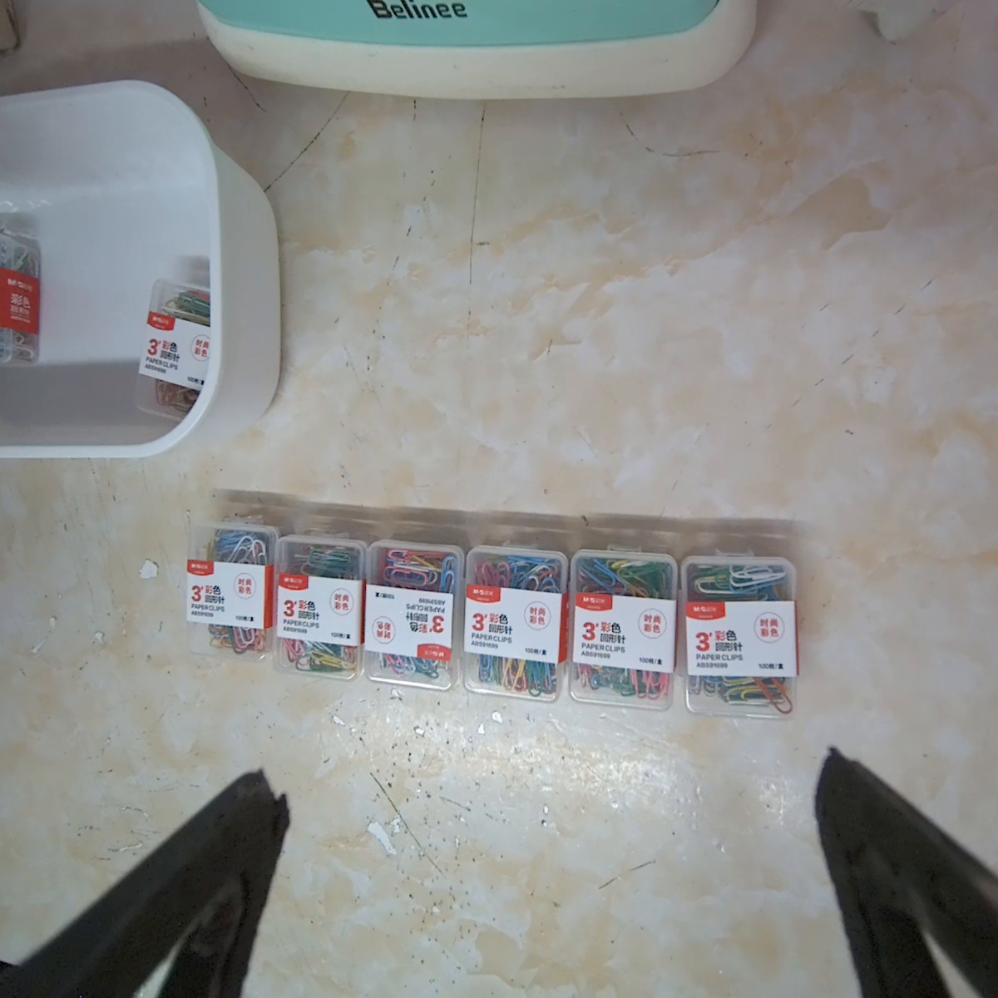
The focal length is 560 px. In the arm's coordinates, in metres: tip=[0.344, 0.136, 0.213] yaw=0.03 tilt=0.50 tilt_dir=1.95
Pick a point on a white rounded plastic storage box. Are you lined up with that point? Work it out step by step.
White rounded plastic storage box: pixel (103, 160)
Spot straight below the gripper: (618, 599)
Error right in the image ≈ -0.286 m
Error up in the image ≈ 0.218 m
Image right, in the arm's axes = (cos(yaw), sin(yaw)) = (cos(0.03), sin(0.03)) = (1.000, 0.030)
Image up, in the arm's axes = (-sin(yaw), cos(yaw)) = (-0.030, 1.000)
Move = error right × image right + error up × image up = -0.286 × (1.000, 0.030) + 0.218 × (-0.030, 1.000) = (-0.293, 0.209) m
Target = tip + move = (0.344, 0.136) + (-0.293, 0.209) = (0.051, 0.345) m
Length of the move = √((-0.293)² + 0.209²) = 0.360 m
Lined up (within 0.02 m)? 0.360 ≥ 0.02, so no
